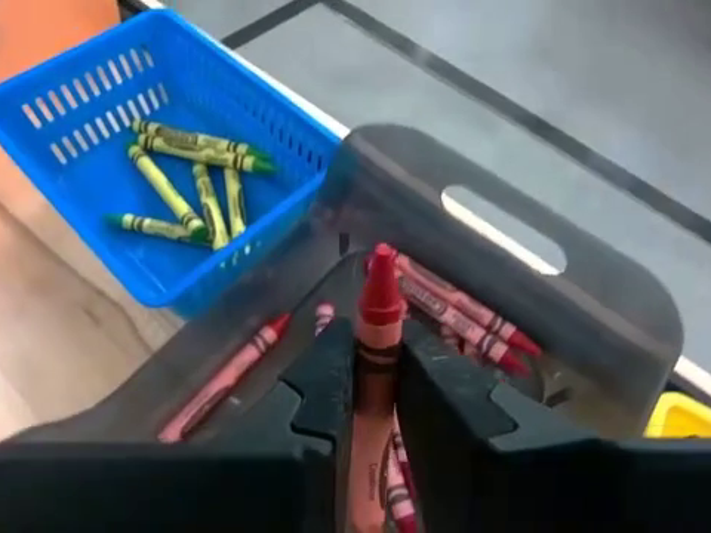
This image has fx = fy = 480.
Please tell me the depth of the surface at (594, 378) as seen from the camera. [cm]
20.1 centimetres
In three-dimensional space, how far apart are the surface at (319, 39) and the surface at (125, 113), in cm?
151.5 centimetres
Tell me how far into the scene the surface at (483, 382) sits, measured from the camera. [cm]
7.6 centimetres
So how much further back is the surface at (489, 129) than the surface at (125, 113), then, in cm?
118.6 centimetres
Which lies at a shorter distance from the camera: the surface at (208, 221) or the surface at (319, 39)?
the surface at (208, 221)
